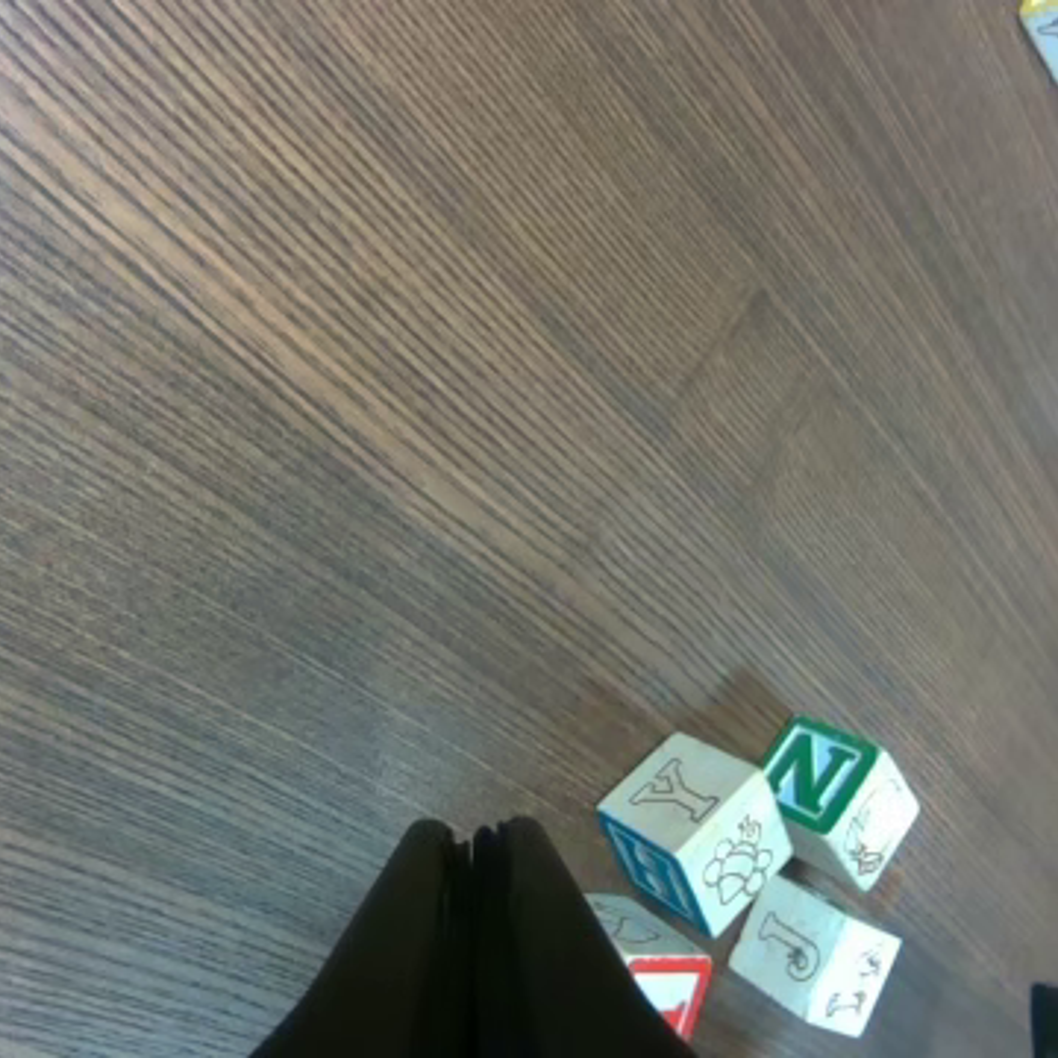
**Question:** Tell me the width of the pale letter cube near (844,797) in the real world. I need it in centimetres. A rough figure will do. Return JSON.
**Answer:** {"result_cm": 4}

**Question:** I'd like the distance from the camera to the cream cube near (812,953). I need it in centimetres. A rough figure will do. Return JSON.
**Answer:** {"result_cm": 26}

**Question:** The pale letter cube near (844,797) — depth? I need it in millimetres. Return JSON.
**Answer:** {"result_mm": 244}

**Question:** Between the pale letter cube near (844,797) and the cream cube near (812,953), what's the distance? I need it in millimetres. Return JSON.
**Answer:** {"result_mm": 48}

